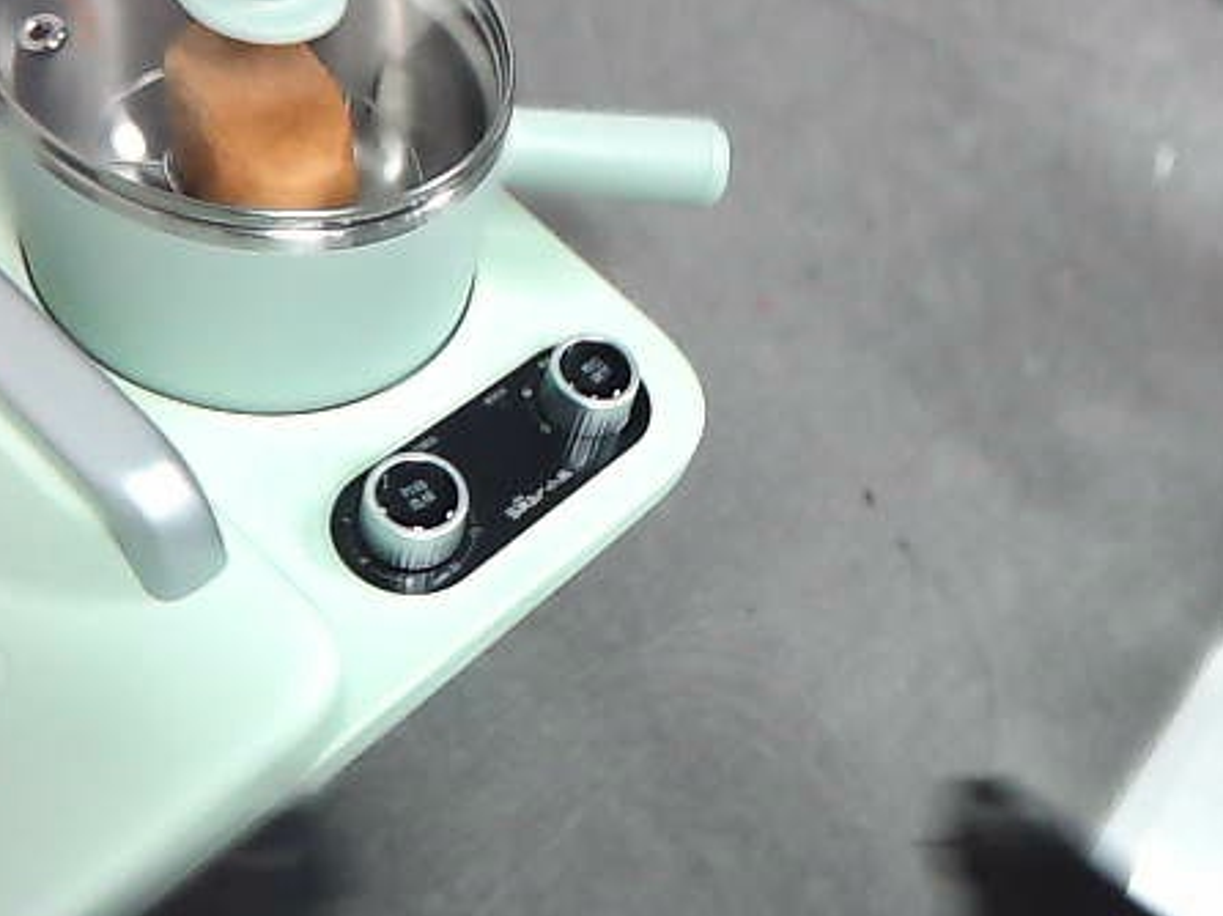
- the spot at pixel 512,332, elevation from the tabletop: 5 centimetres.
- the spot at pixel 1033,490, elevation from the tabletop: 0 centimetres.
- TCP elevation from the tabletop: 30 centimetres.
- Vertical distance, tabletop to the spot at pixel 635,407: 6 centimetres.
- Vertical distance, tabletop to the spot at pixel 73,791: 8 centimetres.
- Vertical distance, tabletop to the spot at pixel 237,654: 9 centimetres.
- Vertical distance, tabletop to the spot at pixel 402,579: 6 centimetres.
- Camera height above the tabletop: 41 centimetres.
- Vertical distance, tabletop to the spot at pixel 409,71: 14 centimetres.
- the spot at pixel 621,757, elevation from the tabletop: 0 centimetres.
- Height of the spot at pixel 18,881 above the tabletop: 8 centimetres.
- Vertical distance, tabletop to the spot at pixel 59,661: 8 centimetres.
